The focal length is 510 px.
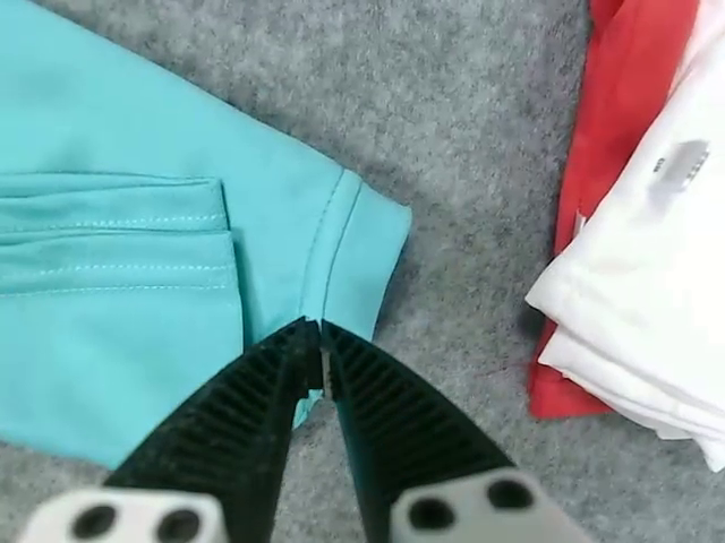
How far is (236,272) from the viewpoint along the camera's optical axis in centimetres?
15.7

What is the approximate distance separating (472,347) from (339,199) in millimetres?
86

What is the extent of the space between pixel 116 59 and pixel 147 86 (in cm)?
1.2

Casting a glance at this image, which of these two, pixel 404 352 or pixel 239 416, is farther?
pixel 404 352

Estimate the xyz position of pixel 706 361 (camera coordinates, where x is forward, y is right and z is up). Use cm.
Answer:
(17.3, 11.8, -3.2)

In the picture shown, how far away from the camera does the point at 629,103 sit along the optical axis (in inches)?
6.39

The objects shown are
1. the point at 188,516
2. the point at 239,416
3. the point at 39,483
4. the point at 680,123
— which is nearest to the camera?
the point at 188,516

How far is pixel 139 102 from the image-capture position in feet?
0.496

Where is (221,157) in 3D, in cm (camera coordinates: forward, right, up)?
(15.3, -4.0, 3.2)

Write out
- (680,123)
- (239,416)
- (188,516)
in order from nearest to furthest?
(188,516)
(239,416)
(680,123)

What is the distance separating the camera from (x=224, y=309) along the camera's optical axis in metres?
0.159

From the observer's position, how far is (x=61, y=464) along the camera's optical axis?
178 mm

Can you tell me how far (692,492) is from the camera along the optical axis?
0.782 feet

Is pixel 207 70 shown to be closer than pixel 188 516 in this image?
No

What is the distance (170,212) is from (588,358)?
141 mm

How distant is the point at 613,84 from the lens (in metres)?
0.161

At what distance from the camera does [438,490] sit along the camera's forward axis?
0.257 feet

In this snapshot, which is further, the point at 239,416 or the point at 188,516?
the point at 239,416

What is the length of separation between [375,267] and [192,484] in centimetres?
9.0

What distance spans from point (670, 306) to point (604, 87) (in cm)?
7.2

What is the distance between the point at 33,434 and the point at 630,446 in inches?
9.15

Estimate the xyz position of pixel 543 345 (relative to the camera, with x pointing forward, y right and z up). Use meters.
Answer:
(0.191, 0.069, -0.030)

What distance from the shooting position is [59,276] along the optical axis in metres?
0.158
